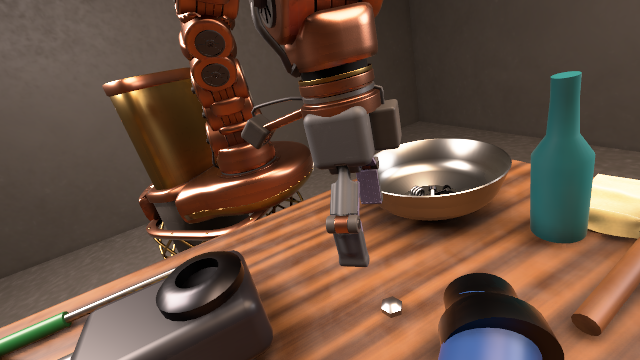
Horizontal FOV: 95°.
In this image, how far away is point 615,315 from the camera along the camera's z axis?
1.072 feet

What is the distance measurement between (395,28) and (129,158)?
301.4 cm

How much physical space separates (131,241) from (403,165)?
258.0cm

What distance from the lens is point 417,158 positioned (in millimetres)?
710

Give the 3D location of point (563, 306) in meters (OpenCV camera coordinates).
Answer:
(0.290, 0.151, 0.349)

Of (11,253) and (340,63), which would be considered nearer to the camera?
(340,63)

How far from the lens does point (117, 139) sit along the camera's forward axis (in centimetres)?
246.4

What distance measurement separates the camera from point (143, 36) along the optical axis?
7.706 feet

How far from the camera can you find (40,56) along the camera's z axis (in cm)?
212.8

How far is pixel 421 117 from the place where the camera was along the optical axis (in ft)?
12.285

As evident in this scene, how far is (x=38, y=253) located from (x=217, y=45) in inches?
118.01

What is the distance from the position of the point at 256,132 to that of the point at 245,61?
2.728 m

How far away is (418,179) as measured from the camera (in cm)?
68.8

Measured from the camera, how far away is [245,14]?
2.614 meters

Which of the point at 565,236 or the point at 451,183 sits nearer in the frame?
the point at 565,236

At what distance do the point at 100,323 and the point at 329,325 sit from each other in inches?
11.44

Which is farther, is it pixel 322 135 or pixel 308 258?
pixel 308 258

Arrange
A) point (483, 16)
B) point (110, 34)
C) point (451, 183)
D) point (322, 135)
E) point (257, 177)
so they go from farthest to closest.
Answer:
1. point (483, 16)
2. point (110, 34)
3. point (257, 177)
4. point (451, 183)
5. point (322, 135)

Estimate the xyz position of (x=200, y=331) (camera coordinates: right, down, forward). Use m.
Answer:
(-0.134, 0.170, 0.329)

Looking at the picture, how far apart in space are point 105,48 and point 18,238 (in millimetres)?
1681

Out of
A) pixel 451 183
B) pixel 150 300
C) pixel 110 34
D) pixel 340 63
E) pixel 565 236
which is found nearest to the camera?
pixel 340 63

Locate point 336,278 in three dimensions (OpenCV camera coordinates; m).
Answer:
(0.027, 0.160, 0.476)

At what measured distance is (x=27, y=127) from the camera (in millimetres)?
2203
